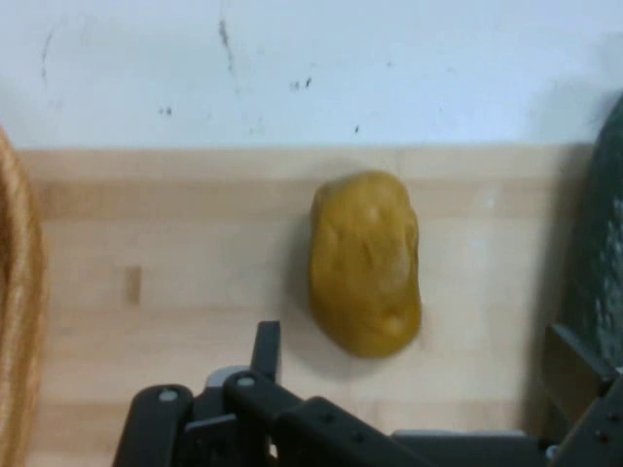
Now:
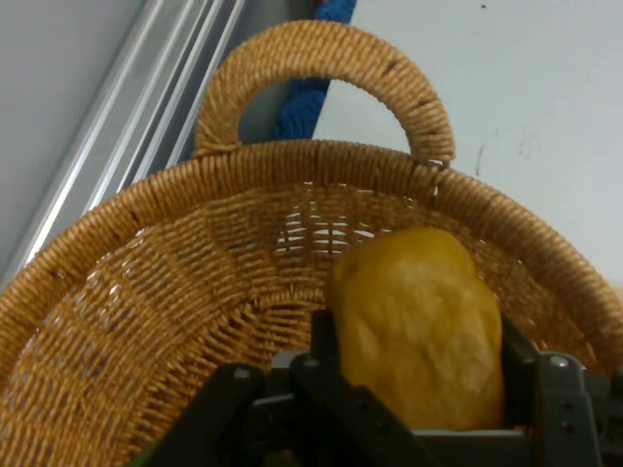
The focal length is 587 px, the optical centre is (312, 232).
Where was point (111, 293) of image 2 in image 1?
out of view
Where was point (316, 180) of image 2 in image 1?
out of view
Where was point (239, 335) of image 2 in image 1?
out of view
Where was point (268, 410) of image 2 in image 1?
moved
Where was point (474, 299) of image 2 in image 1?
moved
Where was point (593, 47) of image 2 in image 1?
out of view
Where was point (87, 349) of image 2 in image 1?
out of view
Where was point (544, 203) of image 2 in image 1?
[94, 86]
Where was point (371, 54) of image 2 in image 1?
out of view
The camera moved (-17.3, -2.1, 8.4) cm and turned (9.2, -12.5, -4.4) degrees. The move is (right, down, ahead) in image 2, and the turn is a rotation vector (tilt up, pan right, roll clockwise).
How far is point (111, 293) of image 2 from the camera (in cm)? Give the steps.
Match in image 1: out of view, so can't triangulate
Depth: about 27.6 cm
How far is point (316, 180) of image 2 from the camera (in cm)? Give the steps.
Match in image 1: out of view, so can't triangulate
Depth: about 26.0 cm
